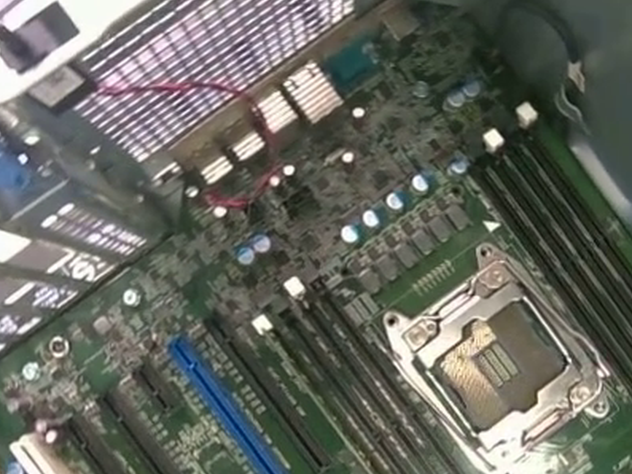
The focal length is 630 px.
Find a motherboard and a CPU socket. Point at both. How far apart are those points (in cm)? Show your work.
Motherboard: pixel (417, 341), depth: about 29.8 cm
CPU socket: pixel (495, 357), depth: about 30.3 cm
Gap across the image: about 3.9 cm
Depth gap = 30.3 - 29.8 = 0.5 cm
Distance = sqrt(gap across the image^2 + depth gap^2) = sqrt(3.9^2 + 0.5^2) = 3.9 cm
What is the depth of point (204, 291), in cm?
29.9
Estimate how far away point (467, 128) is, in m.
0.305
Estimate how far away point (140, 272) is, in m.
0.298
